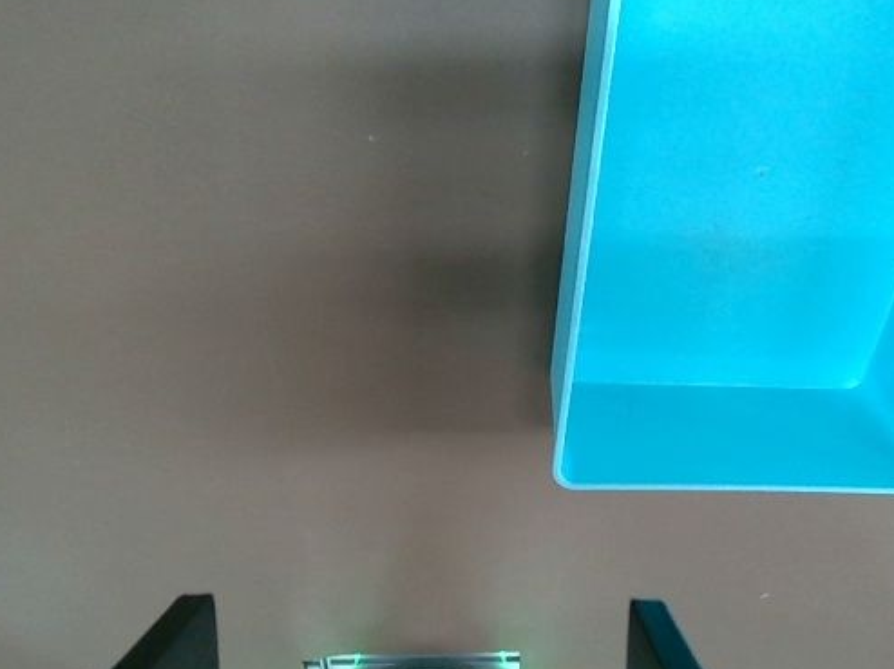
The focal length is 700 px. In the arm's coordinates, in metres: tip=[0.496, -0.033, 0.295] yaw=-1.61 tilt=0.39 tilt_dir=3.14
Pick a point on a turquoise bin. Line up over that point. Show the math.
Turquoise bin: pixel (797, 217)
Where the gripper would land: (443, 223)
Offset right in the picture ~ 0.215 m
Offset up in the picture ~ 0.001 m
Picture right, in the arm's axes = (cos(yaw), sin(yaw)) = (cos(-1.61), sin(-1.61)) = (-0.039, -0.999)
Picture up, in the arm's axes = (-sin(yaw), cos(yaw)) = (0.999, -0.039)
Move = offset right * picture right + offset up * picture up = 0.215 * (-0.039, -0.999) + 0.001 * (0.999, -0.039) = (-0.007, -0.215) m
Goal = tip + move = (0.496, -0.033) + (-0.007, -0.215) = (0.489, -0.248) m
Distance to move = sqrt((-0.007)**2 + (-0.215)**2) = 0.215 m
Lined up before the move (within 0.02 m)? 0.215 >= 0.02, so no
